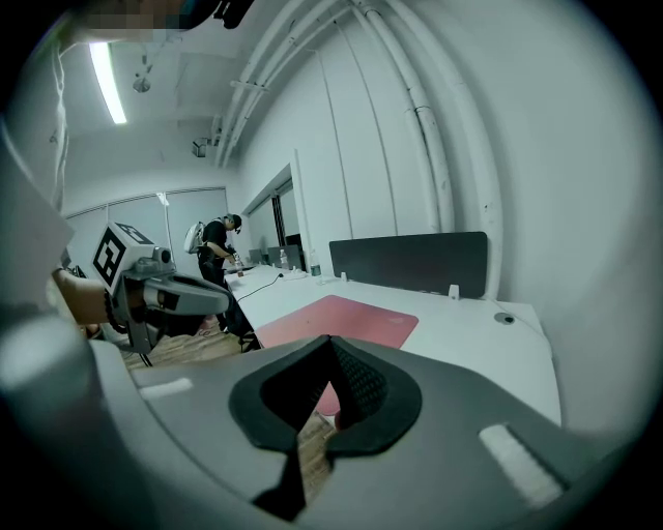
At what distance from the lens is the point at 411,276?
63.2cm

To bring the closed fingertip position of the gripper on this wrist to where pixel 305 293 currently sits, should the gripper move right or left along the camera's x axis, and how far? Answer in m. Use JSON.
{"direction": "left", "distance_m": 0.141}

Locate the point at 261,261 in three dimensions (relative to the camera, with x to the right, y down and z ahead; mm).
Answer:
(-1054, 5, 2240)

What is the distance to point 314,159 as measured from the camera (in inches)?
41.74

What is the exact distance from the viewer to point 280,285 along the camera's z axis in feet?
3.532

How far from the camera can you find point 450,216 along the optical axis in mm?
516

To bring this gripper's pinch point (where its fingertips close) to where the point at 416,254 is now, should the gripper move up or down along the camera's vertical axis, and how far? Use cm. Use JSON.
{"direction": "up", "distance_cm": 8.1}

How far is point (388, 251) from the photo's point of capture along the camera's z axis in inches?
26.99

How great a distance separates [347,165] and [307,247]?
2.393 feet

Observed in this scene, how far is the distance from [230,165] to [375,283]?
3.510 m

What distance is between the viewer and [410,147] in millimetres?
585

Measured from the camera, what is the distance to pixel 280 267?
5.675 ft

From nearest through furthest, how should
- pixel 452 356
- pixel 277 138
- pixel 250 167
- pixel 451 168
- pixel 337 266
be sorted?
pixel 452 356 → pixel 451 168 → pixel 337 266 → pixel 277 138 → pixel 250 167

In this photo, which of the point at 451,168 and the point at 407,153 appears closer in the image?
the point at 451,168

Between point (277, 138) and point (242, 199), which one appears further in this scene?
point (242, 199)

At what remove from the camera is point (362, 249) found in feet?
2.627

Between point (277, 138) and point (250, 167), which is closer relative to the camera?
point (277, 138)

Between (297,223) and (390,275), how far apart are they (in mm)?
1315

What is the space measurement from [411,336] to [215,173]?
12.188ft

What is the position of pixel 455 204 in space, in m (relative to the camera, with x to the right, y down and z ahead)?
(0.511, -0.235, 0.531)

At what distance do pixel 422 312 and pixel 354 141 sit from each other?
0.946 meters

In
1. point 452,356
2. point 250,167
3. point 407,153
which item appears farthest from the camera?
point 250,167

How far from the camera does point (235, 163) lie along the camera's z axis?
2591 mm

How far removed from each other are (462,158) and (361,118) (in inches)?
23.64

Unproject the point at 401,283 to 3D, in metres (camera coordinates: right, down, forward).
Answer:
(0.318, 0.101, 0.678)

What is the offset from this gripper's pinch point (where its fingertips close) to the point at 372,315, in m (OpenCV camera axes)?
(0.152, 0.141, 0.427)

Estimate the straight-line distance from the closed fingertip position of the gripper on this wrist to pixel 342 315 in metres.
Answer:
0.492
